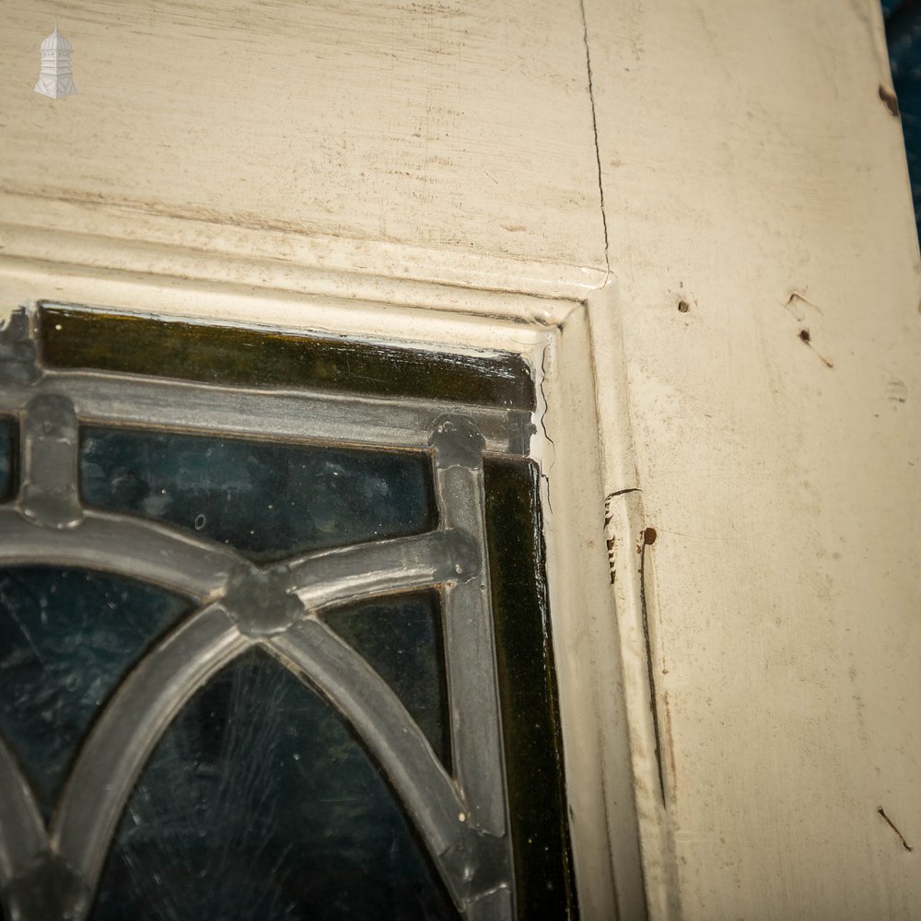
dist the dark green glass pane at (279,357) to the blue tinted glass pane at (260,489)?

3.4cm

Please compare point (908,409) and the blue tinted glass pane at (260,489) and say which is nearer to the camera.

The blue tinted glass pane at (260,489)

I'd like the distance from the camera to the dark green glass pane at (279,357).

28.5cm

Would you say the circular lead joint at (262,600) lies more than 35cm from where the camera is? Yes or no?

No

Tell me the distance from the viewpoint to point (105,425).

26.7cm

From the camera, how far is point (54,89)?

27.2cm

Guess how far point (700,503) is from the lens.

29.3cm

